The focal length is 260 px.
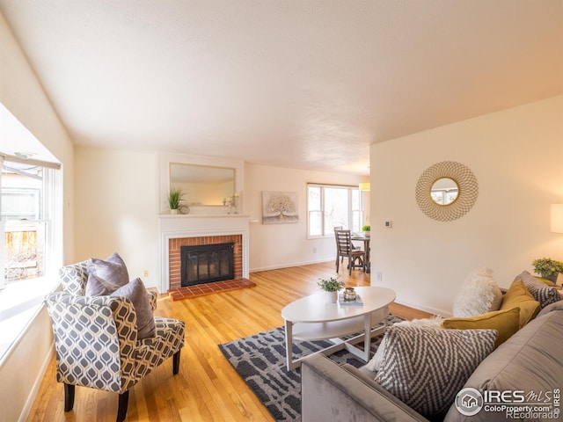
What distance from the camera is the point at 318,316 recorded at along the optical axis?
2.15 meters

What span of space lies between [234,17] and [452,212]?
10.3ft

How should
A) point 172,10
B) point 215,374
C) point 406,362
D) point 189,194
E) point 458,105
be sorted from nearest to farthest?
point 406,362, point 172,10, point 215,374, point 458,105, point 189,194

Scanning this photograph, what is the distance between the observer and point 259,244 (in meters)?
5.84

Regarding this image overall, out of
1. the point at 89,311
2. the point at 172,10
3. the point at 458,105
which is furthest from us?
the point at 458,105

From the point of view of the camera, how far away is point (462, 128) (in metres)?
3.04

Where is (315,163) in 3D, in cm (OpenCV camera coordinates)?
(73, -103, 554)

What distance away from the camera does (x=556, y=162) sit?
2447 mm

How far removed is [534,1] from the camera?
1289 mm

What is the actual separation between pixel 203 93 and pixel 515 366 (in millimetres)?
2543

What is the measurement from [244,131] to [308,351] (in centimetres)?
265

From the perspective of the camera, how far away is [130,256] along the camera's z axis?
14.3ft

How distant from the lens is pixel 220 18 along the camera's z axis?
1.37m

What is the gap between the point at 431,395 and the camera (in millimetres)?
941

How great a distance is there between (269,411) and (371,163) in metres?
3.47

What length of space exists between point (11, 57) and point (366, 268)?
5733 mm

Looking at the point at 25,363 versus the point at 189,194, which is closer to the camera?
the point at 25,363

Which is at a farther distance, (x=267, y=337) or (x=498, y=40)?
(x=267, y=337)

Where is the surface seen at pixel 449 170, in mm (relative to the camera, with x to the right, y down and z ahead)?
(2071, -495, 3174)

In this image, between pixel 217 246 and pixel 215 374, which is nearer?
pixel 215 374

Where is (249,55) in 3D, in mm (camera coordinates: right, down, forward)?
(-214, -1034, 1710)

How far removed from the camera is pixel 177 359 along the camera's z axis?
213 cm

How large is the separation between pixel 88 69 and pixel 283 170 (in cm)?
451
